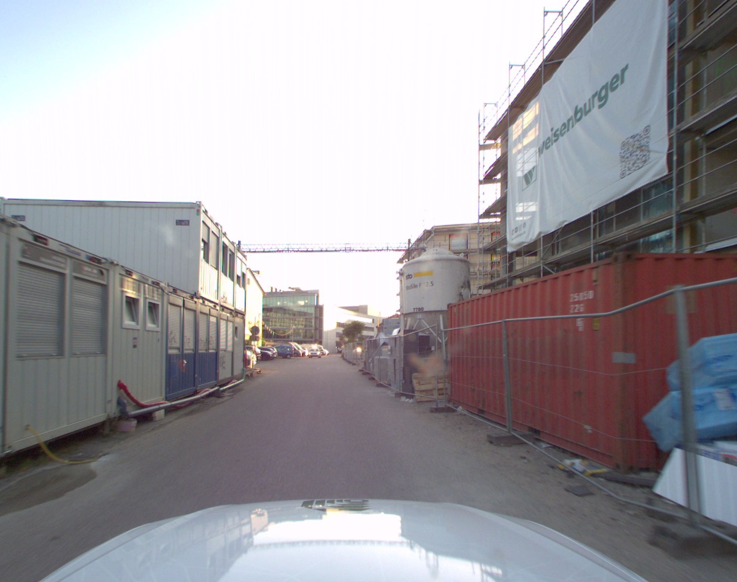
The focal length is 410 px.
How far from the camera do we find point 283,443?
264 inches

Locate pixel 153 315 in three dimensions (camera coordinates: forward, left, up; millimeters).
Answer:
(8672, 4783, -531)

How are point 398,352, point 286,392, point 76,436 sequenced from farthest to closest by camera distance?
point 286,392
point 398,352
point 76,436

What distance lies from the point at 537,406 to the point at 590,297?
1.94 metres

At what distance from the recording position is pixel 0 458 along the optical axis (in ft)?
13.7

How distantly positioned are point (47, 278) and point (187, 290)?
622 cm

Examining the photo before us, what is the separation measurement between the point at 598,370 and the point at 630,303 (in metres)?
0.94

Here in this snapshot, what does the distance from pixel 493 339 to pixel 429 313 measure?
6.08 metres

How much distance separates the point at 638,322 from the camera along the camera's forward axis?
4888 mm

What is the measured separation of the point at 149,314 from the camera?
8518 mm

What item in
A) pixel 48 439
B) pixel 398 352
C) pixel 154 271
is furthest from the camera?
pixel 398 352

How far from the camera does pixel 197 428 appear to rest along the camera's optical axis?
8.04 meters

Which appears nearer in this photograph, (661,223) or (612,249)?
(661,223)

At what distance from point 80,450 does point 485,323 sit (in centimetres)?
771

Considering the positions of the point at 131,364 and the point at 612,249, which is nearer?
the point at 131,364

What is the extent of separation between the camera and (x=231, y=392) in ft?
49.7

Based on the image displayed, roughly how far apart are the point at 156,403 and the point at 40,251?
4.55 metres

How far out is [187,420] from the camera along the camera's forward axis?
8979 mm

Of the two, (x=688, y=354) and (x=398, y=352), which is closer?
(x=688, y=354)

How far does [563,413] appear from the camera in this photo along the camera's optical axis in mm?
5970

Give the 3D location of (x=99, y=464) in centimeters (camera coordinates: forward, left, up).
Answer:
(524, 383, -242)

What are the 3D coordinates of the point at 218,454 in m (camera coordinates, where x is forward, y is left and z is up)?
(5.85, 2.31, -2.47)

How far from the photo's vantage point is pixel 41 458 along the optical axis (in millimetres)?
5329
